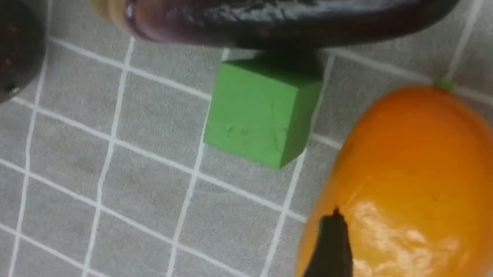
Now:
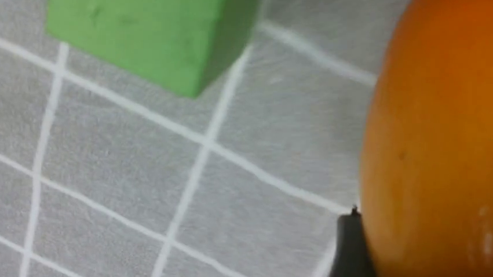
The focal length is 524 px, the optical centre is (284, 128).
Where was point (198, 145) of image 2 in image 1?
[279, 212]
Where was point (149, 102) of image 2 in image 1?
[248, 187]
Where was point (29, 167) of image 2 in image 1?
[171, 238]
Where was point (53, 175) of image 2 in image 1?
[186, 241]
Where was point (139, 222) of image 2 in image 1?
[239, 271]
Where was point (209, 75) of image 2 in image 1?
[286, 158]
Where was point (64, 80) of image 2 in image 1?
[197, 178]
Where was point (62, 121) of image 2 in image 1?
[194, 205]
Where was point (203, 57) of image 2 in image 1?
[283, 147]
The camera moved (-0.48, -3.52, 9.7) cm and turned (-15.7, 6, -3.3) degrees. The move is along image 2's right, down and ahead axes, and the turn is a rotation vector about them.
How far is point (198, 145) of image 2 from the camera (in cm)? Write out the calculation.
In image 1: (279, 212)
Lens distortion: small
Without the rotation = (279, 212) rotated by (15.7, -6, 3.3) degrees = (223, 65)
Parallax in y = 65 - 145 = -80 px
Pixels from centre = 65 - 128 = -63 px
Depth = (focal length * move down - pixels from centre * move ahead) / parallax = (524 * (-3.52) - (-63) * 9.7) / (-80) = (-1844.48 - (-611.1)) / (-80) = -1233.38 / (-80) = 15.4 cm
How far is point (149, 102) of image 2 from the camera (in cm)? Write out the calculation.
In image 1: (248, 187)
Lens distortion: small
Without the rotation = (248, 187) rotated by (15.7, -6, 3.3) degrees = (192, 38)
Parallax in y = 38 - 102 = -64 px
Pixels from centre = 38 - 128 = -90 px
Depth = (focal length * move down - pixels from centre * move ahead) / parallax = (524 * (-3.52) - (-90) * 9.7) / (-64) = (-1844.48 - (-873)) / (-64) = -971.48 / (-64) = 15.2 cm
